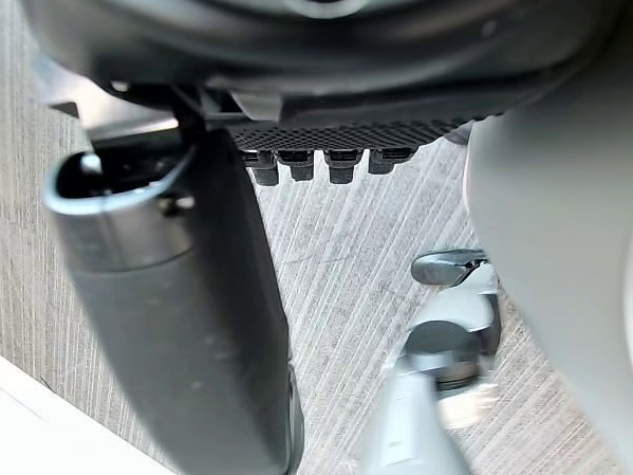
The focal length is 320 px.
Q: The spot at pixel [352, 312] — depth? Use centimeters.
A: 76.5 centimeters
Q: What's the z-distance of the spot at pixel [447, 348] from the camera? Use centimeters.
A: 32.4 centimeters
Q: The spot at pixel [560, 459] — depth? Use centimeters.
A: 70.2 centimeters
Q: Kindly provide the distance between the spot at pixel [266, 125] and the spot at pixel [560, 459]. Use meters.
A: 0.995 meters
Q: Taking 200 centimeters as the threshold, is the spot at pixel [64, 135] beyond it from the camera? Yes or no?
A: no
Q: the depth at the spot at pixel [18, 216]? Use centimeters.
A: 100.4 centimeters
